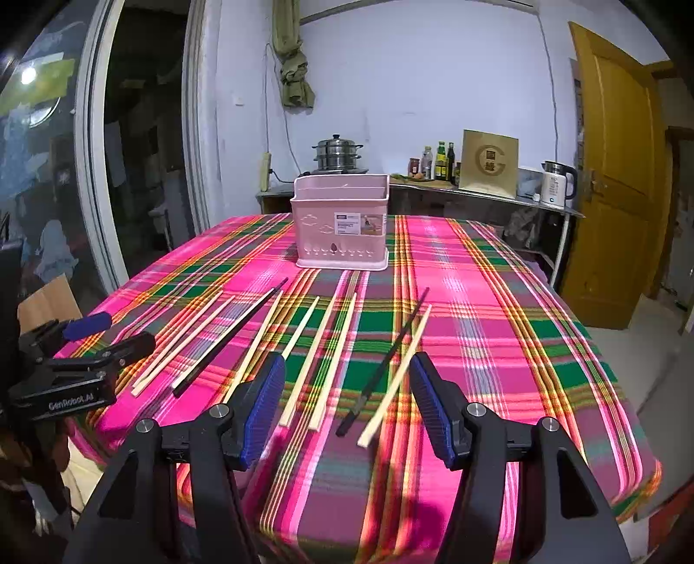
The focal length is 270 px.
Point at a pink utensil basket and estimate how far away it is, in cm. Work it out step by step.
Position in the image: (338, 212)
Opposite edges: (294, 221), (386, 222)
Apparent size = √((386 − 294)² + (222 − 221)²) = 92 px
Actual size ≈ 13.9 cm
Distance from the camera = focal length × actual size ÷ apparent size = 270 × 13.9 ÷ 92 = 40.8 cm
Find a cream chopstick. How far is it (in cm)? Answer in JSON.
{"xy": [377, 420], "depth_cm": 17.7}
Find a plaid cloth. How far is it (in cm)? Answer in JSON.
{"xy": [321, 498], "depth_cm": 12.6}
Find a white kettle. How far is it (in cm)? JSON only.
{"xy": [553, 195], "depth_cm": 95.6}
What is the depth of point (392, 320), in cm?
28.7
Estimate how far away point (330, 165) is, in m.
1.408
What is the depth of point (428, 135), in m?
1.417
